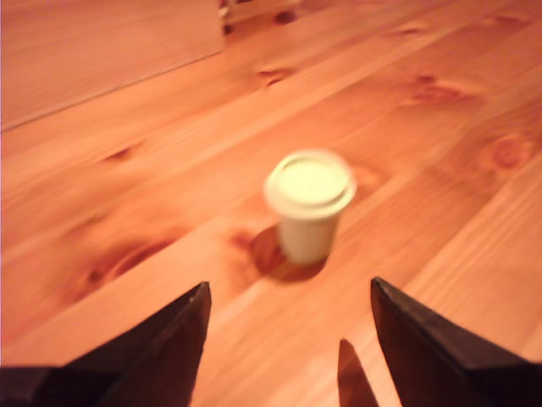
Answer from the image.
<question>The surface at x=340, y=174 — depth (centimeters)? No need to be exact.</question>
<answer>16 centimeters.</answer>
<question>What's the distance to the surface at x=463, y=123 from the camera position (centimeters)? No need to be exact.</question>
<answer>26 centimeters.</answer>
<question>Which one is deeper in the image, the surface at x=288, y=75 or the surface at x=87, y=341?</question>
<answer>The surface at x=288, y=75.</answer>
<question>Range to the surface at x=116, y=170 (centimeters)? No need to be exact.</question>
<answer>23 centimeters.</answer>
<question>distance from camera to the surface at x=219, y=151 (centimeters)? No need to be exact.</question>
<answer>24 centimeters.</answer>
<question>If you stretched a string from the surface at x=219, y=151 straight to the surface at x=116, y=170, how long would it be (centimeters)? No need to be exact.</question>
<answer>6 centimeters.</answer>
